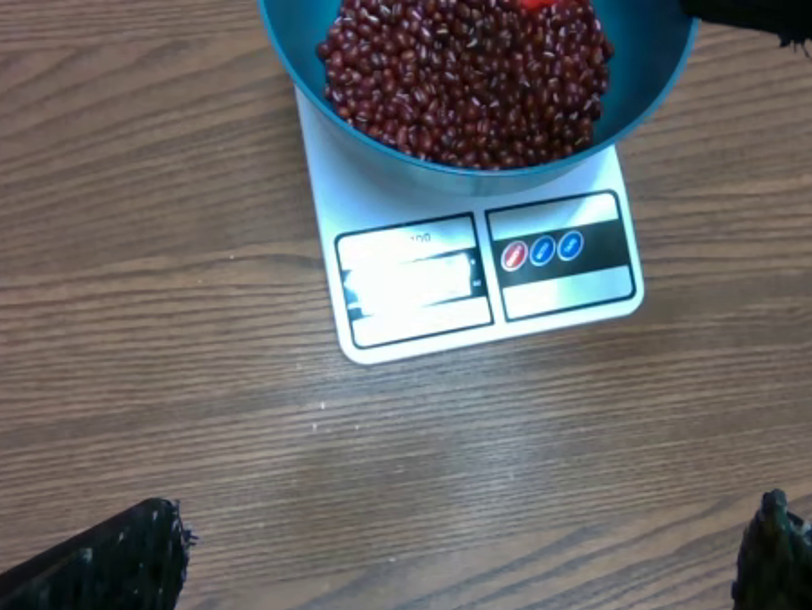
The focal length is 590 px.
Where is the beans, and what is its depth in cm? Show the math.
Position in the image: (462, 82)
Opposite edges: (326, 85), (606, 85)
Apparent size = 606 - 326 = 280 px
Real size: about 12.8 cm
Distance = focal length * real size / apparent size = 590 * 12.8 / 280 = 27.0 cm
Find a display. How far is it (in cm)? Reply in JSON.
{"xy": [413, 286], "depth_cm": 28.3}
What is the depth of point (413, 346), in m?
0.281
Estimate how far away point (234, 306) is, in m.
0.291
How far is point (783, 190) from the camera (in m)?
0.329
